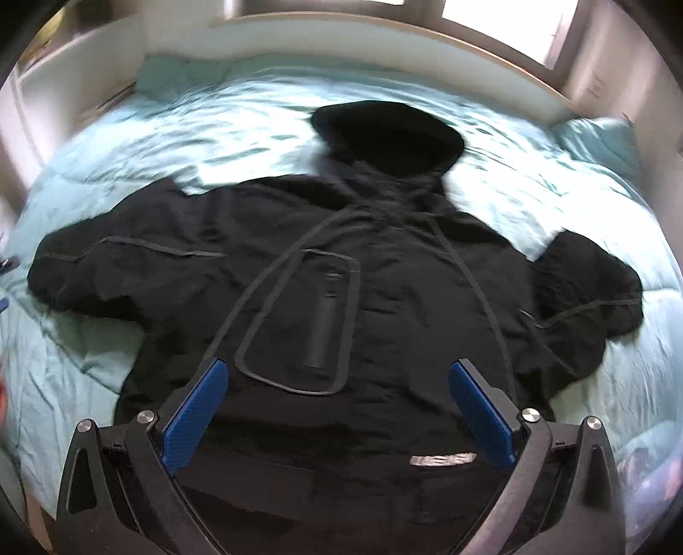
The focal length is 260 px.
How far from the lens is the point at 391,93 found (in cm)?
59.4

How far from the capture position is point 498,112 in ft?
1.978

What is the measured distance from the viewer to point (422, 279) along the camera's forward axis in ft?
1.113

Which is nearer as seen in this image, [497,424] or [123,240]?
[497,424]

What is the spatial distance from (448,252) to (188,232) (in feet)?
1.232

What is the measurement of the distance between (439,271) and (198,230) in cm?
34.3

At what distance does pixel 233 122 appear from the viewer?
47.2cm

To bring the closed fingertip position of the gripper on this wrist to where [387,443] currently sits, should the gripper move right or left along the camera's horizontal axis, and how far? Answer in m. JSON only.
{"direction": "right", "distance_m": 0.048}

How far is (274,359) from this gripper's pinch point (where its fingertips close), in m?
0.157

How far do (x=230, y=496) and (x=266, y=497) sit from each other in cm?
3.3

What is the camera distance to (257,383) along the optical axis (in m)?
0.244

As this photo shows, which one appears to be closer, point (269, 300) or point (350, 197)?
point (269, 300)

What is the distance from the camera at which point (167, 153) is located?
0.417 m

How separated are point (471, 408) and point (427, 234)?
1.078ft

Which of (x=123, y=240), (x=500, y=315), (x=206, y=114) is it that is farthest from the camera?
(x=206, y=114)

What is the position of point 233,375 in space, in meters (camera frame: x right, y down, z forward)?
(-0.108, 0.093, 0.243)

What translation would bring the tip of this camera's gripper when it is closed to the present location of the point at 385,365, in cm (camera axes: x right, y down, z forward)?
(4.9, 5.2, 14.8)

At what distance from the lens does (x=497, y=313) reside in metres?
0.322

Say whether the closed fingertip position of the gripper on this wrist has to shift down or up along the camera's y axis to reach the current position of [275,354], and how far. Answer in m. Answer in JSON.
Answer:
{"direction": "down", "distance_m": 0.037}

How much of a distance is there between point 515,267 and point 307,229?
34.0 cm

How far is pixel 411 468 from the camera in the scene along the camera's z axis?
0.699 ft

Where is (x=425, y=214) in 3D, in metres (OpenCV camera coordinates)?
(0.134, -0.110, 0.387)

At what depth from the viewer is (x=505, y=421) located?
65 mm

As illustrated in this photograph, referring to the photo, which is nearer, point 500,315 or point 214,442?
point 214,442

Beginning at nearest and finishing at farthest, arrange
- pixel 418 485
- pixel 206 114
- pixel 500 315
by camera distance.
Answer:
pixel 418 485 < pixel 500 315 < pixel 206 114

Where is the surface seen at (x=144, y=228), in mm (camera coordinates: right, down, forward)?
(-259, -75, 273)

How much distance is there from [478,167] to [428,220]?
28.8 centimetres
